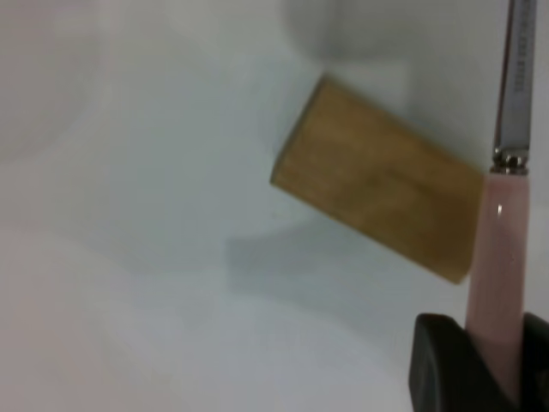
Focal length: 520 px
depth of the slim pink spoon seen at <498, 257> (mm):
110
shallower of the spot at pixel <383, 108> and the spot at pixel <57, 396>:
spot at pixel <383, 108>
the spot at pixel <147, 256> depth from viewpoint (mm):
190
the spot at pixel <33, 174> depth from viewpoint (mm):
182
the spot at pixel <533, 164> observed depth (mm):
173
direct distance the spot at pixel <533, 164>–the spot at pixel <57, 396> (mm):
196
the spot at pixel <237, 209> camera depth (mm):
183
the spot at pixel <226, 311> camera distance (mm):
195
